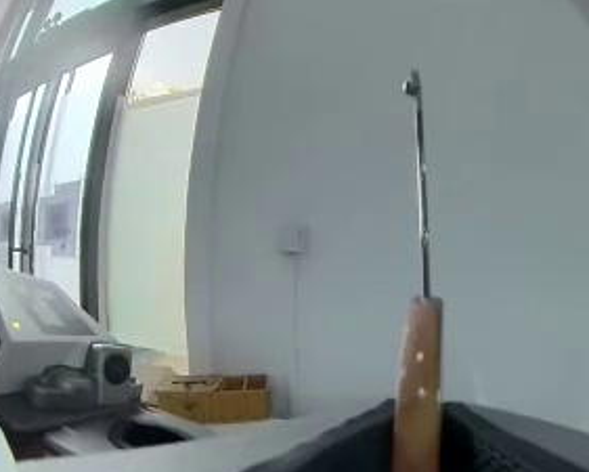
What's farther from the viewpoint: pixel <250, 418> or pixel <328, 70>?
Pixel <328, 70>

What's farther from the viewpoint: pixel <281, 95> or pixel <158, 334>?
Pixel <158, 334>

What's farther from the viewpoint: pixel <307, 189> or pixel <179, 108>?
Pixel <179, 108>

